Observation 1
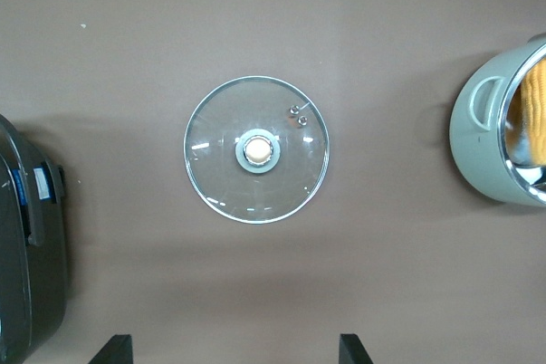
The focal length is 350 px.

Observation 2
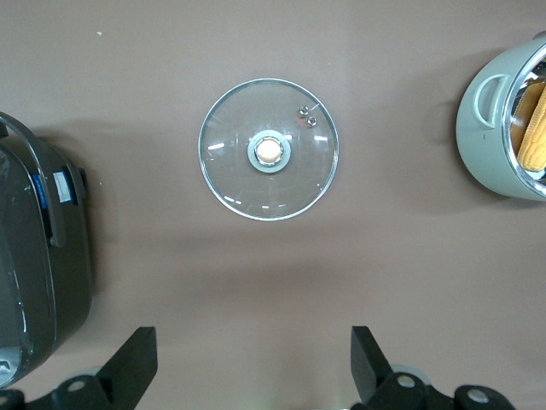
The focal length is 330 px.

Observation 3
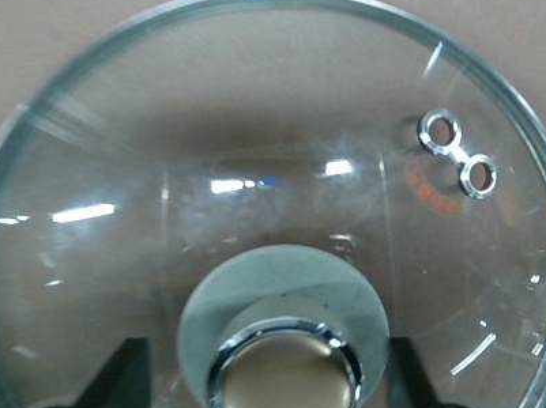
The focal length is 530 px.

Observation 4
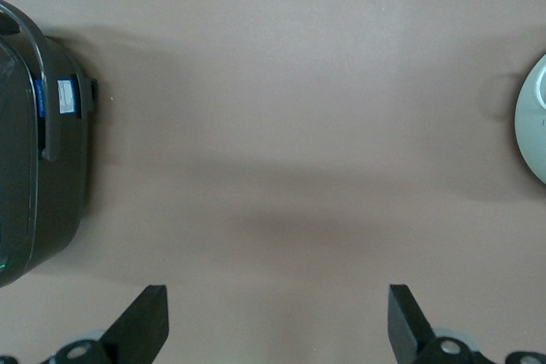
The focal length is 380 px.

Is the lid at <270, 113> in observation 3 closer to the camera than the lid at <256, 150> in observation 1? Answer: Yes.
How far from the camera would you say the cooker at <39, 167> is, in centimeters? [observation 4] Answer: 46.3 centimeters.
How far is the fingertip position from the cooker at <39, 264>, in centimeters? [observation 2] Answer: 40.1 centimeters.
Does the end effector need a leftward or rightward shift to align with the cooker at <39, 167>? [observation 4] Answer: Left.
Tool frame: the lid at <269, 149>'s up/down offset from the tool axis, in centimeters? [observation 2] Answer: 12.5 centimeters up.
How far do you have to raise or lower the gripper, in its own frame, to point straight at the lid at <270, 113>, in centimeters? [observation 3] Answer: 7.6 centimeters up.
